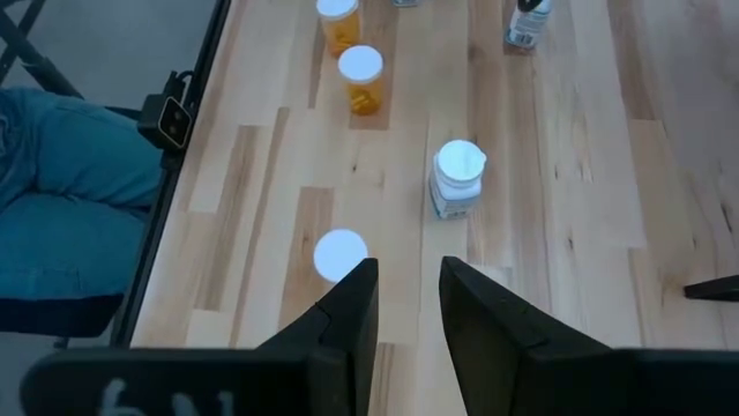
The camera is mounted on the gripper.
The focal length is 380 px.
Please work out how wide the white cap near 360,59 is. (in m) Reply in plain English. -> The estimated width of the white cap near 360,59 is 0.045 m.
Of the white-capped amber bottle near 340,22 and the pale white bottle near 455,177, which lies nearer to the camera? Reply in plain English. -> Between the white-capped amber bottle near 340,22 and the pale white bottle near 455,177, the one more in the foreground is the pale white bottle.
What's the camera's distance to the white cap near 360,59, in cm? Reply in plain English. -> From the viewpoint of this photo, the white cap near 360,59 is 38.5 cm away.
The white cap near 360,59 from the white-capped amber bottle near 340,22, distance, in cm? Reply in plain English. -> The Euclidean distance from the white cap near 360,59 to the white-capped amber bottle near 340,22 measures 6.6 cm.
